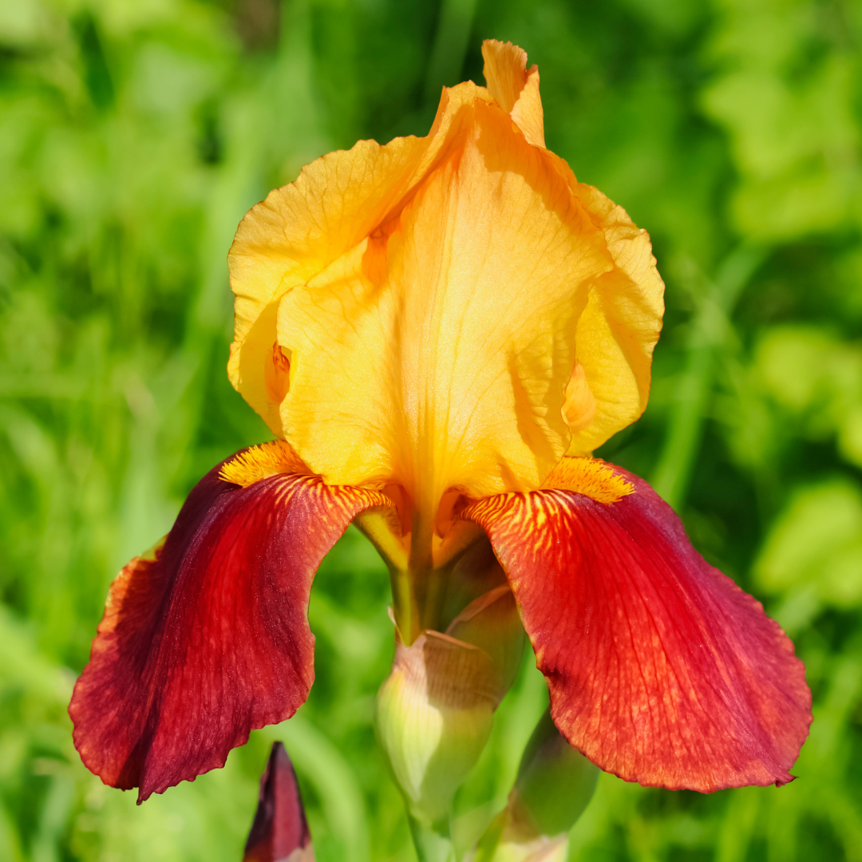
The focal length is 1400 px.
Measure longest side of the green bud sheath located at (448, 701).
4.2 centimetres
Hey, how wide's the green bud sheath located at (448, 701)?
1.9 centimetres
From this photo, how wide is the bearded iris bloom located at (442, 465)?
12.0 centimetres
